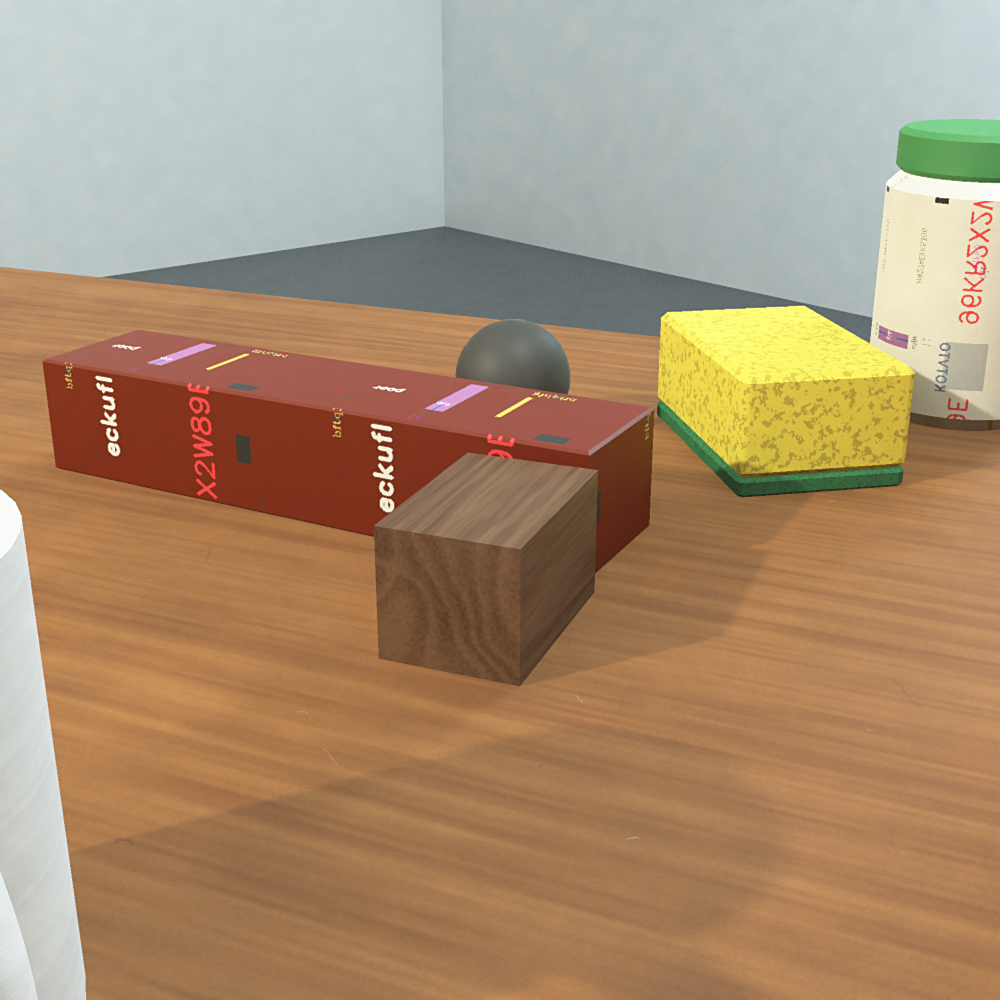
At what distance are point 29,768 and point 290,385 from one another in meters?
0.225

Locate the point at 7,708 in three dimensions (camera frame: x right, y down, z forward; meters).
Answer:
(-0.065, 0.028, 0.180)

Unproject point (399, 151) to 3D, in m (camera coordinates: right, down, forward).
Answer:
(-0.310, -1.074, 4.184)

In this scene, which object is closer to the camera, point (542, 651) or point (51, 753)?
point (51, 753)

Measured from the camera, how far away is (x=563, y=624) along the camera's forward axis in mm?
332

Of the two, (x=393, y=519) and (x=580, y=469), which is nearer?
(x=393, y=519)

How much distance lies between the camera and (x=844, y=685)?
30.8 cm

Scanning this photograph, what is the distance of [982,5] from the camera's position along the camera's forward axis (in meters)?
2.841

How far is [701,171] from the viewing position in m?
3.520

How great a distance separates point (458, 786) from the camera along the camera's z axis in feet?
0.886

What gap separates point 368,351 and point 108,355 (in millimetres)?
161

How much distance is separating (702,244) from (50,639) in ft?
11.104

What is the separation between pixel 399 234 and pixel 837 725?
4.066 metres

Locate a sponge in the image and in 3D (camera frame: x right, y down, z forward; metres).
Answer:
(783,400), at (0.085, -0.030, 0.407)

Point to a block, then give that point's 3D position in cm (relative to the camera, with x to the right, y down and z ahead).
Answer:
(486, 566), at (-0.3, 1.5, 30.0)

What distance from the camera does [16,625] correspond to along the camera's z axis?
0.597 ft

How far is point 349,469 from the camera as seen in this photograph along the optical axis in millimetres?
384

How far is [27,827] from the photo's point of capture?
0.615ft

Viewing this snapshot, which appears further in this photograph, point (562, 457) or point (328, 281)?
point (328, 281)
